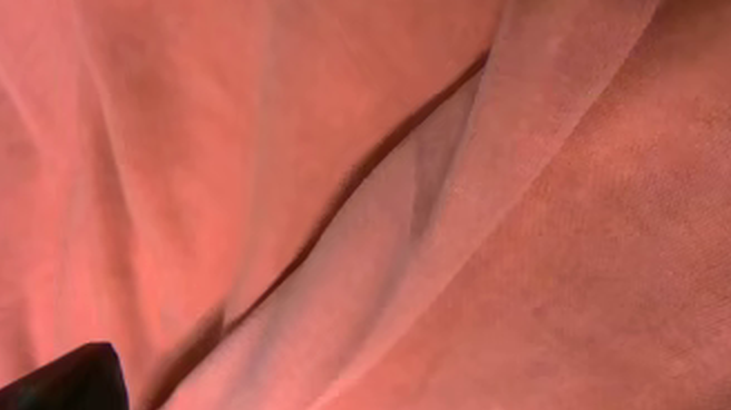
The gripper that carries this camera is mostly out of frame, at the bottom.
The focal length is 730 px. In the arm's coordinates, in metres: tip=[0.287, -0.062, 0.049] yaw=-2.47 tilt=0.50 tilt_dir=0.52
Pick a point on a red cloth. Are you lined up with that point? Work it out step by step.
Red cloth: at (326, 81)
Going straight down, the gripper lands at: (619, 217)
Gap right in the image: about -0.072 m
Gap up in the image: about 0.019 m
Image right, in the arm's axes = (cos(yaw), sin(yaw)) = (cos(-2.47), sin(-2.47)) = (-0.783, -0.622)
Image up, in the arm's axes = (-sin(yaw), cos(yaw)) = (0.622, -0.783)
Move = gap right * image right + gap up * image up = -0.072 * (-0.783, -0.622) + 0.019 * (0.622, -0.783) = (0.068, 0.030) m
Target = tip + move = (0.287, -0.062) + (0.068, 0.030) = (0.355, -0.032) m
Distance to move = sqrt(0.068^2 + 0.030^2) = 0.074 m
Lined up (within 0.02 m)? 0.074 >= 0.02, so no
